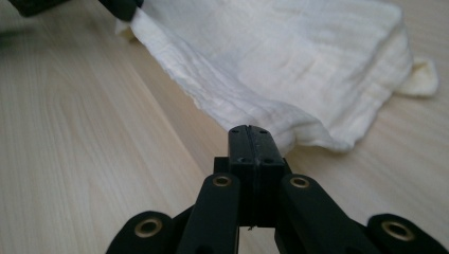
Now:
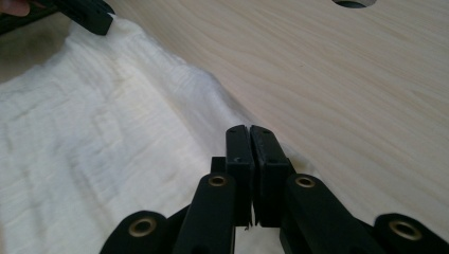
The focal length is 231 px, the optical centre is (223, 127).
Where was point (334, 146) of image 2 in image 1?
[409, 42]
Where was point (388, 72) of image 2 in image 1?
out of view
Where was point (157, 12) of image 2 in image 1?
out of view
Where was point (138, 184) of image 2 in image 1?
[249, 73]
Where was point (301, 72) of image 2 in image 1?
out of view
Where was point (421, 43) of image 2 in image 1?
out of view
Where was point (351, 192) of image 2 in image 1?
[430, 68]
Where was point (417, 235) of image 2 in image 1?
on the gripper
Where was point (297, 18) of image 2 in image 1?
out of view
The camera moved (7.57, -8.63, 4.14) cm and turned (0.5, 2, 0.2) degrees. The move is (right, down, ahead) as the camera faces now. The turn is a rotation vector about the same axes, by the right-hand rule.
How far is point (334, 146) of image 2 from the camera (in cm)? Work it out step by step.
Same point in image 1: (409, 42)
Lens distortion: small
With the camera's turn undone = (409, 42) rotated by (-0.5, -2, -0.2) degrees = (395, 46)
Parallax in y = 46 − 146 = -100 px
Pixels from centre = 46 − 127 = -81 px
Depth = (focal length × move down − pixels from centre × move ahead) ÷ parallax = (231 × (-8.63) − (-81) × 4.14) ÷ (-100) = (-1993.53 − (-335.34)) ÷ (-100) = -1658.19 ÷ (-100) = 16.6 cm
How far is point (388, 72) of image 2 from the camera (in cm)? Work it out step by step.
Same point in image 1: out of view, so can't triangulate
Estimated depth ≈ 19.3 cm
